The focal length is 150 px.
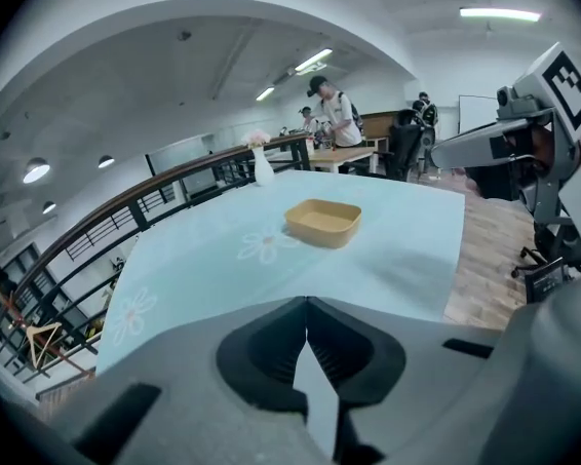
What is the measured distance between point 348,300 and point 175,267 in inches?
15.90

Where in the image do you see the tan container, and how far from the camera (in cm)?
(325, 222), 36.8 cm

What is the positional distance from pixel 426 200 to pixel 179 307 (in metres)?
0.644

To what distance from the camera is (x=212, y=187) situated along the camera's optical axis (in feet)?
17.290

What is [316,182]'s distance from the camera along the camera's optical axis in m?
0.662

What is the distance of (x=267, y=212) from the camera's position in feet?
1.618

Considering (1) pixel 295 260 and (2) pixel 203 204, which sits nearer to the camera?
(1) pixel 295 260

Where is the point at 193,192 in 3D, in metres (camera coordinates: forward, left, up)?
(5.129, 3.583, 1.411)

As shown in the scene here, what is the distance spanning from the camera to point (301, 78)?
368.0 centimetres

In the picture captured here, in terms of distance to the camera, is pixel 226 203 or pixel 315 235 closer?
pixel 315 235

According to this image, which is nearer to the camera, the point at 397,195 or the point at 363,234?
the point at 363,234

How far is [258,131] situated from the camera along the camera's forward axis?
2.087 ft

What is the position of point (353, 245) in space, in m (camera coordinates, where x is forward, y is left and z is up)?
(0.284, -0.121, -0.027)

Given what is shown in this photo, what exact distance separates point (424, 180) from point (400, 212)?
3.030 m

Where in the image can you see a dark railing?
[160,191]

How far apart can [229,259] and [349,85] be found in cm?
535.4

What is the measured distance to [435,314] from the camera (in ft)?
0.449

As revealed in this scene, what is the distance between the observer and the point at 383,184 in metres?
0.501

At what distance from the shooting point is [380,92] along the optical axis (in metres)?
2.623

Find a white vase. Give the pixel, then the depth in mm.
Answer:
[262, 165], 751 mm
